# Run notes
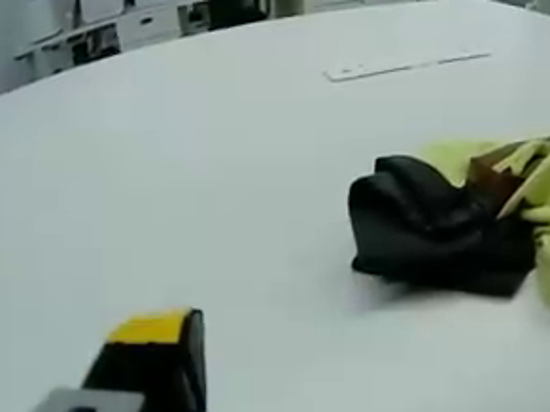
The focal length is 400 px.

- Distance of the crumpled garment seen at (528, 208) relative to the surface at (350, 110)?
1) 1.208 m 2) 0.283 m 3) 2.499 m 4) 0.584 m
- 2
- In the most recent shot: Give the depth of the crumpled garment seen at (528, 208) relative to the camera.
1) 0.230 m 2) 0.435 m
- 1
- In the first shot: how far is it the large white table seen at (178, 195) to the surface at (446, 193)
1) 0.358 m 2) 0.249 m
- 2
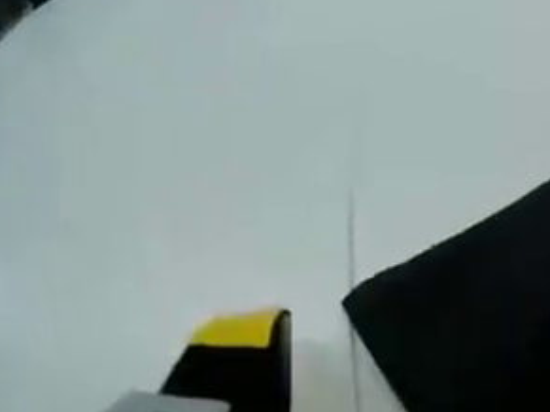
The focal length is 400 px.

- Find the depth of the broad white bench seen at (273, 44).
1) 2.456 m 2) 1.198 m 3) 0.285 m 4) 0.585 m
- 3
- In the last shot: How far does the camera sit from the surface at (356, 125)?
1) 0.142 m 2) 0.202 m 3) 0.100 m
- 2
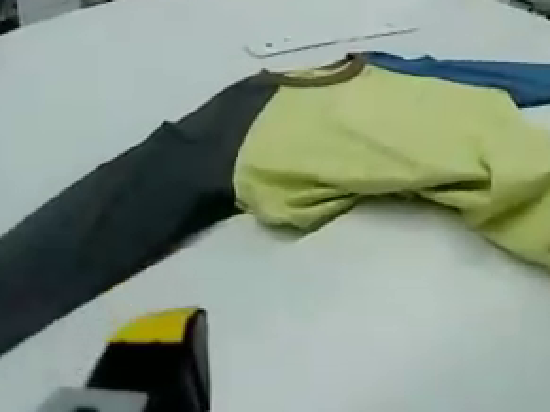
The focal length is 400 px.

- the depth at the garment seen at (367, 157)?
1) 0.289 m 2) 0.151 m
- 1
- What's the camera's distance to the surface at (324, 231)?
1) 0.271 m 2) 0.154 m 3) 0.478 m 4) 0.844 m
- 1
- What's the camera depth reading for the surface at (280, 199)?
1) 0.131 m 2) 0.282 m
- 2
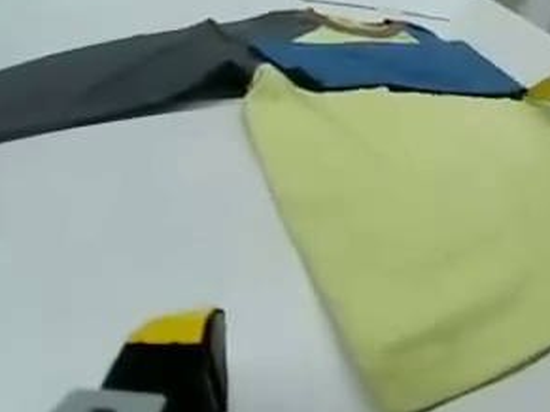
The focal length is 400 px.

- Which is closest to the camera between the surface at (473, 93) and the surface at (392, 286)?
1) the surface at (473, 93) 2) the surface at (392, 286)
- 2
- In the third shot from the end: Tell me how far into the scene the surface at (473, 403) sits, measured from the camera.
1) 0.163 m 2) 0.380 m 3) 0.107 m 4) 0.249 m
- 3
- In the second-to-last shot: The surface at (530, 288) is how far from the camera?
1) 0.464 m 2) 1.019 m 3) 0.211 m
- 3
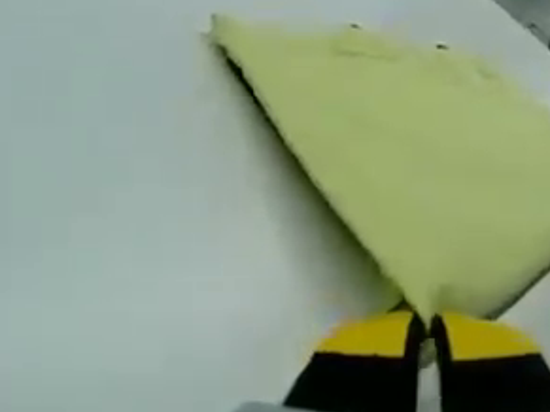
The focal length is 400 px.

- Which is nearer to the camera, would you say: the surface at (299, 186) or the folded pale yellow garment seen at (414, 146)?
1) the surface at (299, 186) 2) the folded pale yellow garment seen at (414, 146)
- 1
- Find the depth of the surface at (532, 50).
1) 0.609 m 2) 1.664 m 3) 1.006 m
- 1
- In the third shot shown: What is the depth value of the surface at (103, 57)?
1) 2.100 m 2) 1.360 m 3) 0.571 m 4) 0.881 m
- 3
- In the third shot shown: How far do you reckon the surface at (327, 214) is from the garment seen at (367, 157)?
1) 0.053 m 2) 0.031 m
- 1
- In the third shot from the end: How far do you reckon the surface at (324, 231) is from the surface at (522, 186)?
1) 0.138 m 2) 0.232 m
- 1
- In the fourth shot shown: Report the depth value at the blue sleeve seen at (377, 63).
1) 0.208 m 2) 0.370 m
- 2
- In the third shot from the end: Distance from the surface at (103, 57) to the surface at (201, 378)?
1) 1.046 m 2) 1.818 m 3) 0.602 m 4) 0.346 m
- 3
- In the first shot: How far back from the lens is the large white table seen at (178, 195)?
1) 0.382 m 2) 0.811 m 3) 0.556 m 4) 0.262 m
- 1
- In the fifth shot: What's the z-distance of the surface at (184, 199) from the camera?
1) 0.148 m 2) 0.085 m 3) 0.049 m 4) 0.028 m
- 1
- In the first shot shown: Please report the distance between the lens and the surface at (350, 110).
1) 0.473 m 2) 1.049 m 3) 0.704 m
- 1
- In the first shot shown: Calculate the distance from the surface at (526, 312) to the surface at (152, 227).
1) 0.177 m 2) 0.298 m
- 2
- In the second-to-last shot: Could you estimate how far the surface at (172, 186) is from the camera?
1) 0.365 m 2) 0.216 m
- 2
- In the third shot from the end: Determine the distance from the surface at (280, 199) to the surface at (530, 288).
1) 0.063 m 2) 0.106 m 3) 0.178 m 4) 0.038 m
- 3
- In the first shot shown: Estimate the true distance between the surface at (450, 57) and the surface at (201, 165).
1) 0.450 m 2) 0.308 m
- 1
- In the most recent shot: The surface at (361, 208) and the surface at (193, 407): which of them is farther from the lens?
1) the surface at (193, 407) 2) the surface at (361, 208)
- 2
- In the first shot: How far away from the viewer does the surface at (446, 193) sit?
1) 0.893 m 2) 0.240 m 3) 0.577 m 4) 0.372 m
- 2
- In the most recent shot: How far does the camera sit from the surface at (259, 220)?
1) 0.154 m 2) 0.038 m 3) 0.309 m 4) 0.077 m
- 1
